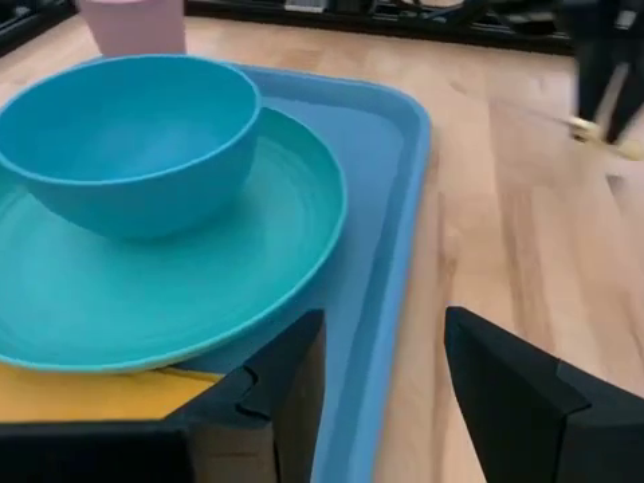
[INFO] viewer distance to the spot at (332, 195): 29.7cm.
[INFO] depth at the spot at (78, 164): 29.9cm.
[INFO] the spot at (213, 146) depth (from camera): 32.2cm.
[INFO] distance camera to the spot at (251, 274): 27.2cm.
[INFO] the spot at (591, 301) depth from viewpoint: 26.6cm.
[INFO] depth at the spot at (215, 193): 25.4cm.
